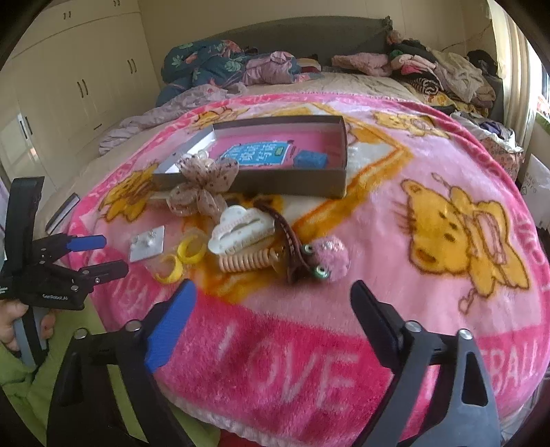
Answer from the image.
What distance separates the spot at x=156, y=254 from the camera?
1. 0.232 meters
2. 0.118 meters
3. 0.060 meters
1
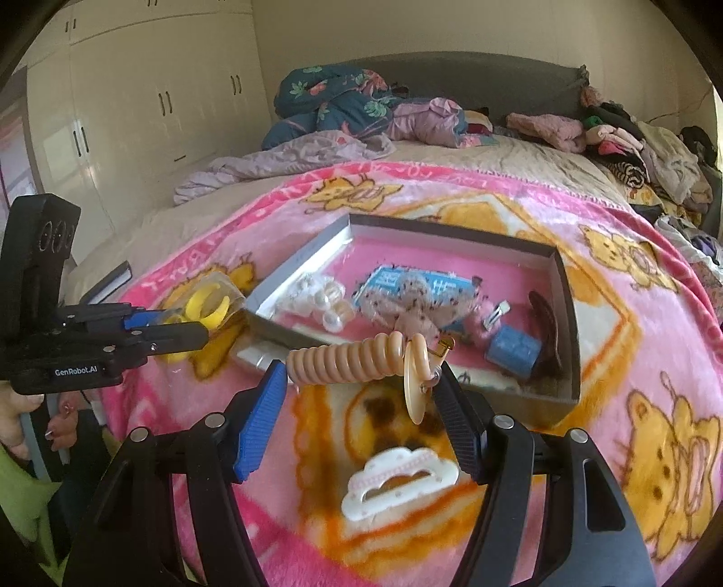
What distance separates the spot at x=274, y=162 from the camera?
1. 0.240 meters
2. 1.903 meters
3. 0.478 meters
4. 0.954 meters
4
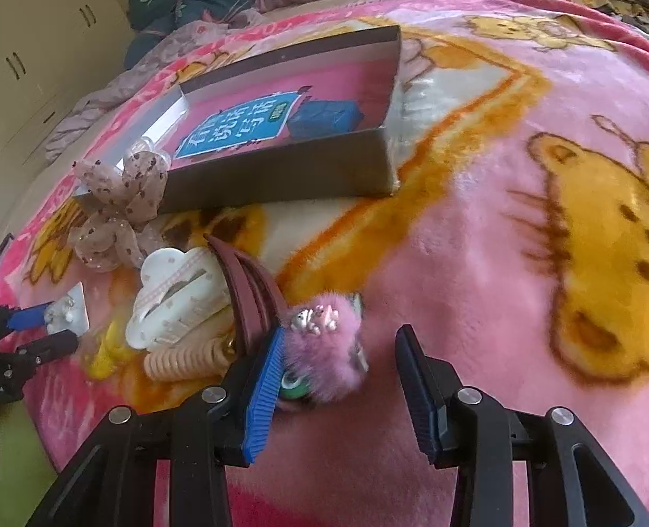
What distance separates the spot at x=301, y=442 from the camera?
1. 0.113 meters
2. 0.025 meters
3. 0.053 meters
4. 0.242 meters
1
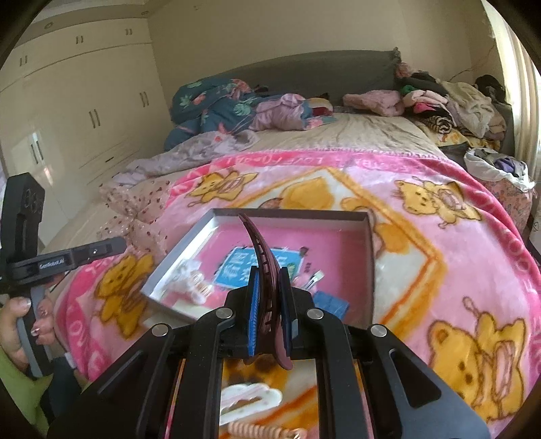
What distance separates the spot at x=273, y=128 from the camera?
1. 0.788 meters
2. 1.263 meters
2
